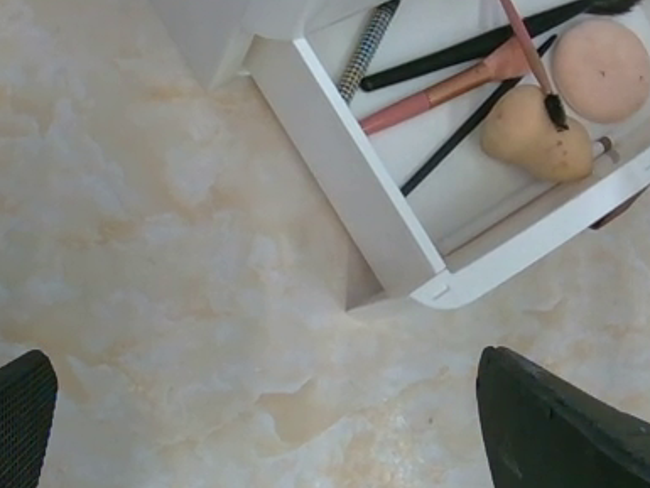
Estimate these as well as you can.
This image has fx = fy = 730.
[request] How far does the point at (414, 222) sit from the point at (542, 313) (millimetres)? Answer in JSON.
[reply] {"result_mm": 136}
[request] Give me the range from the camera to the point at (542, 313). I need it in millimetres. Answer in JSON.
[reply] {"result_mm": 400}
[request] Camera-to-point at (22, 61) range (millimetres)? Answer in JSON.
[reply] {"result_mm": 337}
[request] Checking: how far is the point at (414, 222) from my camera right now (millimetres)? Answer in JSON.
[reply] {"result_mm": 300}
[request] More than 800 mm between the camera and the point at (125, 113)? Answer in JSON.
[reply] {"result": false}
